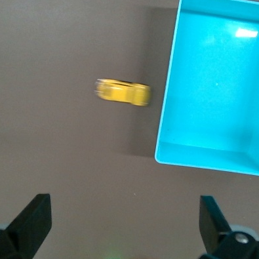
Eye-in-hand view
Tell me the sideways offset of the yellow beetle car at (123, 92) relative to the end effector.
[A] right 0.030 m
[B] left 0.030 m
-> [B]
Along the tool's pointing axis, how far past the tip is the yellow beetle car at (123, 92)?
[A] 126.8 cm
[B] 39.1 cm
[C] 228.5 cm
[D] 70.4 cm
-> [B]
